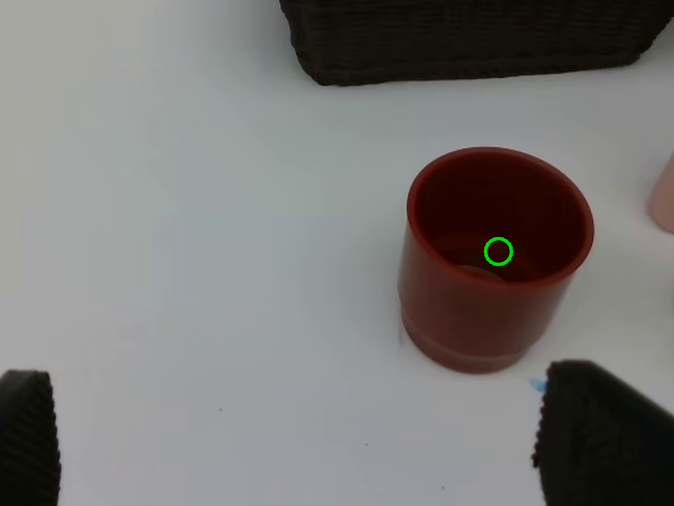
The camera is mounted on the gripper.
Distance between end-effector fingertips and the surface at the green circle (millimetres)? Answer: 339
